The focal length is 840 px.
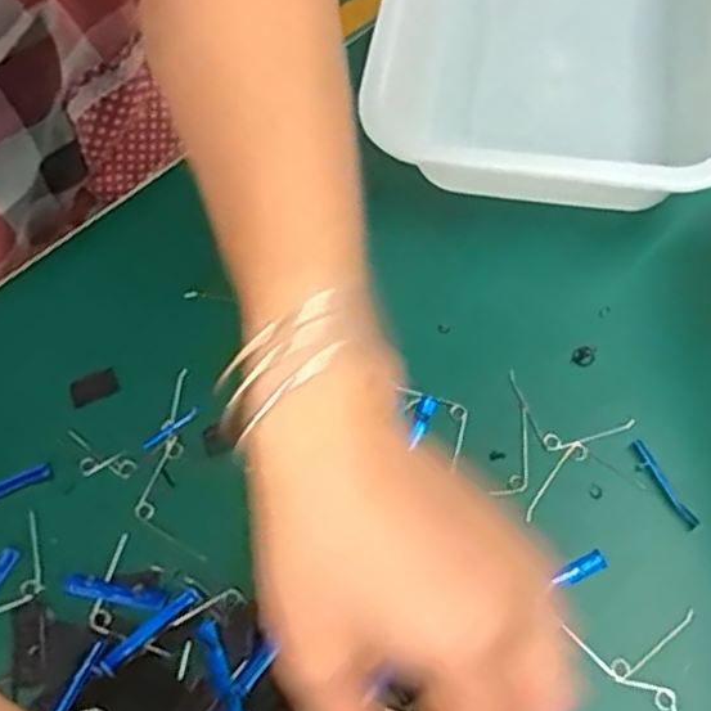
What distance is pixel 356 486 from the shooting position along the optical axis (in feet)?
0.838

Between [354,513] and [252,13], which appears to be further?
[252,13]

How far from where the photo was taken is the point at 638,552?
14.16 inches

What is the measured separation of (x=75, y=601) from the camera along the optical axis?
37.7 centimetres

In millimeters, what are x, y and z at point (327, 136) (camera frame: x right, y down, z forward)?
(-9, -76, 288)

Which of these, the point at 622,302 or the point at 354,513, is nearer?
the point at 354,513

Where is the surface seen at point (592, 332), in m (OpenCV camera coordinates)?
(0.116, -0.011, 0.400)

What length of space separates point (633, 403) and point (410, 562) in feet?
0.583

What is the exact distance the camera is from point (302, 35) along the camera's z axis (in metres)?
0.291

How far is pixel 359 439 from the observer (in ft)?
0.852

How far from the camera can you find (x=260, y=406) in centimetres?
26.5

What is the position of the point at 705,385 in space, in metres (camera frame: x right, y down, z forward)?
(0.162, 0.014, 0.375)

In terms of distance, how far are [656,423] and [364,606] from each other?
7.43 inches

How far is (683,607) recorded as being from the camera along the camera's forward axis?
1.142 ft

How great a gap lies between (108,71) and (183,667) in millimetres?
281

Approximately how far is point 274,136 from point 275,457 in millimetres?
106

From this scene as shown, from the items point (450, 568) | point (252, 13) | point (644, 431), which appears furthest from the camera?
point (644, 431)

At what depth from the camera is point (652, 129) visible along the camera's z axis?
44.0cm

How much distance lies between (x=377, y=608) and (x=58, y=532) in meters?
0.198

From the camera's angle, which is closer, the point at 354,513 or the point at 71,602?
the point at 354,513

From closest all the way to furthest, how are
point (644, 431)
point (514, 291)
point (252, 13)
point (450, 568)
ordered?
point (450, 568), point (252, 13), point (644, 431), point (514, 291)

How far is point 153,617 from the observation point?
0.369 metres

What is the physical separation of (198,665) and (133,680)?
0.086 ft
